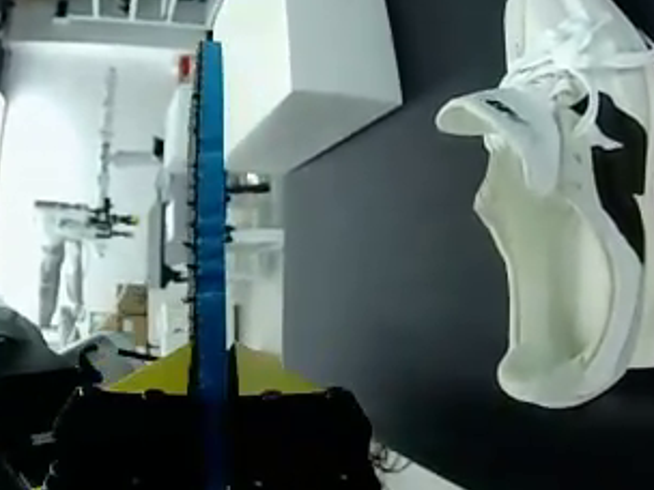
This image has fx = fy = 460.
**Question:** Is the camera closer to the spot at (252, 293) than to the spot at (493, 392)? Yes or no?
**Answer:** no

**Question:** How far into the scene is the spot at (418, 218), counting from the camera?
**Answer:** It's about 0.49 metres away.

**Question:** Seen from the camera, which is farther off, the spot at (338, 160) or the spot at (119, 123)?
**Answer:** The spot at (119, 123).

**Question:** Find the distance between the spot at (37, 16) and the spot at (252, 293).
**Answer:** roughly 3.88 metres

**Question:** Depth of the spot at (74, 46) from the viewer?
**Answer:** 4.00 metres from the camera.

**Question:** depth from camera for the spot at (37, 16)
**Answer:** It's about 3.82 metres away.

